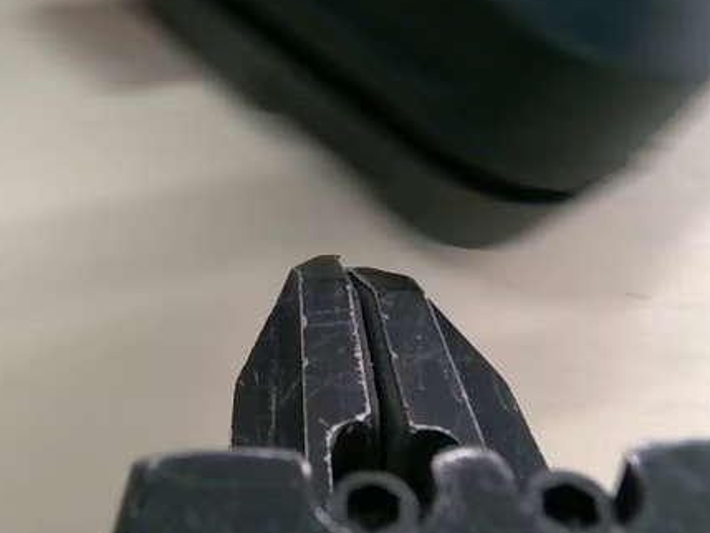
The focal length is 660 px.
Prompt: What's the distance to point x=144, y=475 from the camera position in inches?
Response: 2 in

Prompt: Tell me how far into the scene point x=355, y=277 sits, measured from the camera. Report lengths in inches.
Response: 4 in

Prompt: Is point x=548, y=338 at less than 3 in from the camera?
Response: no

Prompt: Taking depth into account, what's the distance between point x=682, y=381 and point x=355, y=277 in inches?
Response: 4 in

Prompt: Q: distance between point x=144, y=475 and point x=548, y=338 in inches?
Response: 4 in

